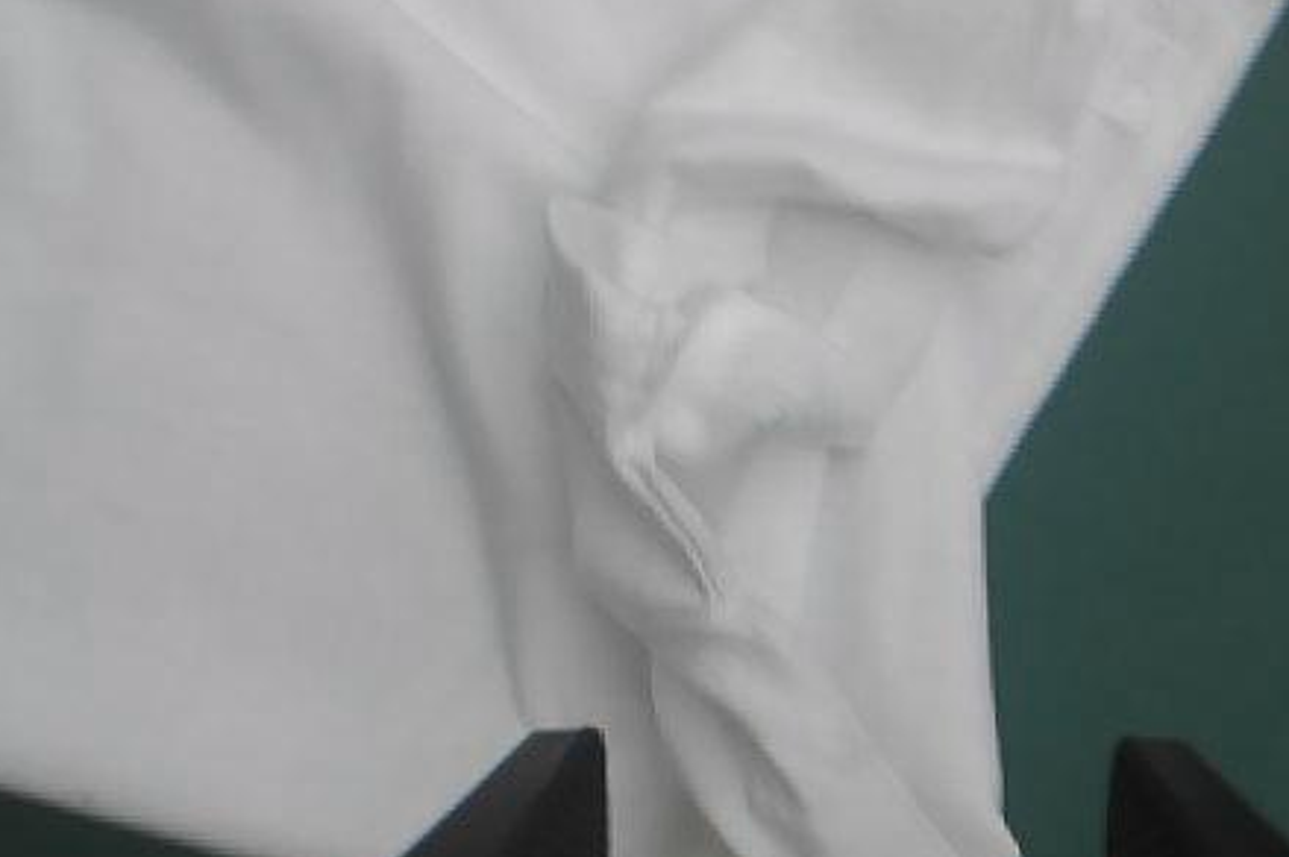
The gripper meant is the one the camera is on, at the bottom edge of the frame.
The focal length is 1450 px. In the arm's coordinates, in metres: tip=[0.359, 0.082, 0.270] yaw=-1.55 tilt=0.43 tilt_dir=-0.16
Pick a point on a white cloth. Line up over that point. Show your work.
White cloth: pixel (509, 274)
Going straight down, the gripper lands at: (778, 667)
Offset right in the image ≈ -0.057 m
Offset up in the image ≈ 0.080 m
Image right, in the arm's axes = (cos(yaw), sin(yaw)) = (cos(-1.55), sin(-1.55)) = (0.021, -1.000)
Image up, in the arm's axes = (-sin(yaw), cos(yaw)) = (1.000, 0.021)
Move = offset right × image right + offset up × image up = -0.057 × (0.021, -1.000) + 0.080 × (1.000, 0.021) = (0.079, 0.059) m
New position = tip + move = (0.359, 0.082) + (0.079, 0.059) = (0.438, 0.141) m
Distance to move = √(0.079² + 0.059²) = 0.099 m
Lined up before moving (within 0.02 m)? 0.099 ≥ 0.02, so no
